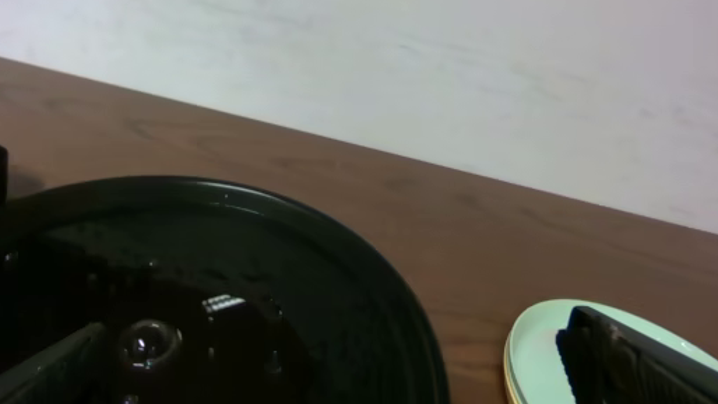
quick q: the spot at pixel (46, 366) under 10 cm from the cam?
Yes
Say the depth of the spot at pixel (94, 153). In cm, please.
46 cm
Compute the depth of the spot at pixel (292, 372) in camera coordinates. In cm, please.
29 cm
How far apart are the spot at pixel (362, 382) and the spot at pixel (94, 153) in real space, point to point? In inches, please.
14 in
